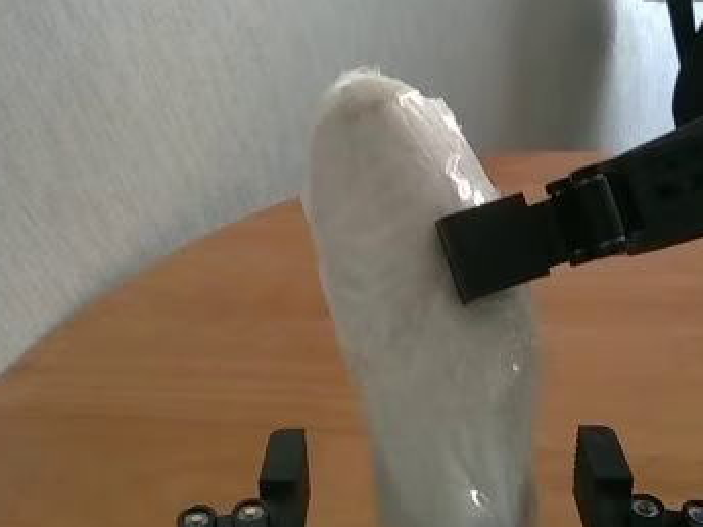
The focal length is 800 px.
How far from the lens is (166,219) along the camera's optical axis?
598mm

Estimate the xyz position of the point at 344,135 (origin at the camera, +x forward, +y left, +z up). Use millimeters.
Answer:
(166, 1, 27)

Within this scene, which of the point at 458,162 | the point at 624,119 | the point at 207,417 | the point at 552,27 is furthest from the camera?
the point at 624,119

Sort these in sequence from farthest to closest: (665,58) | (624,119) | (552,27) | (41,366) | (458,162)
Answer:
(665,58), (624,119), (552,27), (41,366), (458,162)

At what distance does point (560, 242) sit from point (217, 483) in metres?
0.28

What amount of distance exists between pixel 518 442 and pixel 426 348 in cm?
2.7

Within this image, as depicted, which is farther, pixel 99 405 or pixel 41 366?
pixel 41 366

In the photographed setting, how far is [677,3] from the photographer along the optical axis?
3.496ft

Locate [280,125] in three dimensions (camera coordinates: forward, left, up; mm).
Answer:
(681, 59, 117)

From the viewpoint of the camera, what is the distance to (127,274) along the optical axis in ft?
1.90

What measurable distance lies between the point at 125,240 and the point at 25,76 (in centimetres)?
13.2

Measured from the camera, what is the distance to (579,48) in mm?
1171

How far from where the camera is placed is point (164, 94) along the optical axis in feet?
1.89

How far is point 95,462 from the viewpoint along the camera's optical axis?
0.43 m

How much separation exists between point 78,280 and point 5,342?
0.201 ft

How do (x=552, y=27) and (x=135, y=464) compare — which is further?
(x=552, y=27)

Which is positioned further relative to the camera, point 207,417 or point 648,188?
point 207,417

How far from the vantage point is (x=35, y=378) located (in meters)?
0.50

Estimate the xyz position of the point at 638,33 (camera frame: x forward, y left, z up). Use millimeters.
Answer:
(1386, -512, 409)

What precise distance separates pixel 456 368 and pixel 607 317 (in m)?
0.26

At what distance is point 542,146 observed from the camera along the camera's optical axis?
1125 millimetres

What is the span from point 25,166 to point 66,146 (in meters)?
0.03

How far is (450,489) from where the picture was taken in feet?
0.51
